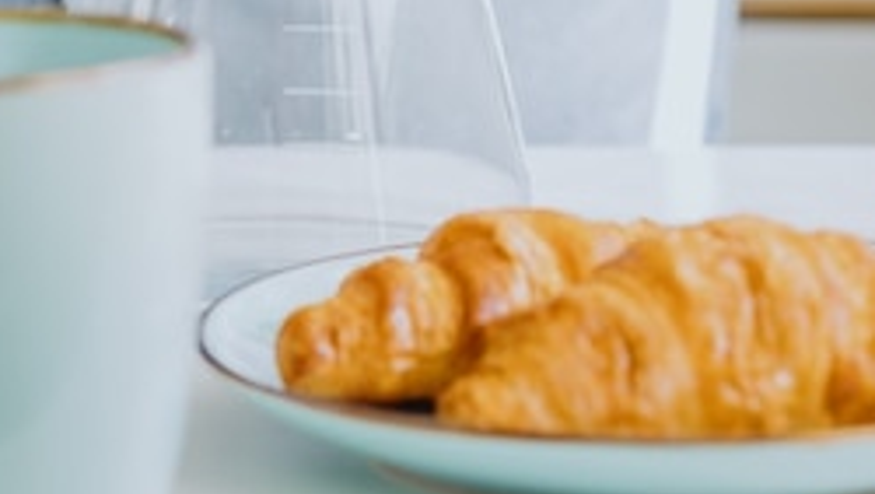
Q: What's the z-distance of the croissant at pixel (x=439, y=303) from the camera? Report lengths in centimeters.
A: 107.2
